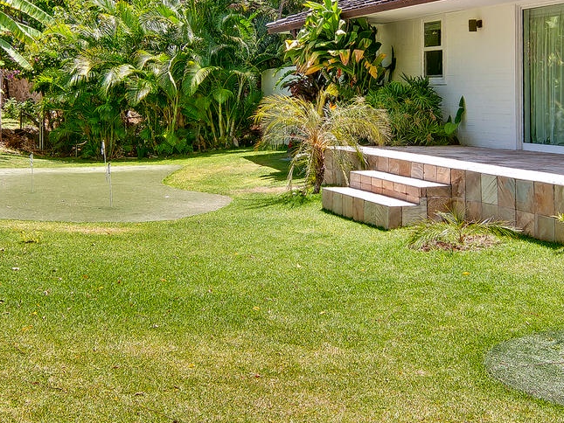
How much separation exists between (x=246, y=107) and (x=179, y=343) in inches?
571

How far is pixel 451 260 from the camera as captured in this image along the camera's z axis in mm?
6810

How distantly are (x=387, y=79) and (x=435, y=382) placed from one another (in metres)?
11.0

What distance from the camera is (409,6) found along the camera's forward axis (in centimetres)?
1177

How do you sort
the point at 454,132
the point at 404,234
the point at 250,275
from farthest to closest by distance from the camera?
the point at 454,132, the point at 404,234, the point at 250,275

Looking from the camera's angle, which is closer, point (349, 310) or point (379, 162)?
point (349, 310)

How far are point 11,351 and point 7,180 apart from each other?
9.07 metres

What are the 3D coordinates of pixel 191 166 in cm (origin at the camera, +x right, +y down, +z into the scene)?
(-177, -92, 1493)

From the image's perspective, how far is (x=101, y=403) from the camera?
3809 mm

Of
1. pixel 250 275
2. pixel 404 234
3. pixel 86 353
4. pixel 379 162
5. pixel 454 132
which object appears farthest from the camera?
pixel 454 132

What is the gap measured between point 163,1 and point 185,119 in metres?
3.06

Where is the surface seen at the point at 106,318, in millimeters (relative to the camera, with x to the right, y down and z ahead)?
(-1175, 704, 5218)

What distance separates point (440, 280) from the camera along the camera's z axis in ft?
20.3

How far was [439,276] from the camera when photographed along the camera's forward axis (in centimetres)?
632

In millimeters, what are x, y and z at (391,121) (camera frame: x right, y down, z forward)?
(1791, -1484, 12089)

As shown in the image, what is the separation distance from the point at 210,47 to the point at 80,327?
1389 cm

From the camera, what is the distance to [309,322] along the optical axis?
17.1 feet

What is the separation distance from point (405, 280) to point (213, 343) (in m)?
2.08

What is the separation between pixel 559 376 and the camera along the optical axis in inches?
163

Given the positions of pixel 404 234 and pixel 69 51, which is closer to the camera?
pixel 404 234

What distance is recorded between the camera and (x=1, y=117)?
820 inches

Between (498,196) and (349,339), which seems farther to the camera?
(498,196)

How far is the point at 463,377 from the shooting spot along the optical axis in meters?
4.15
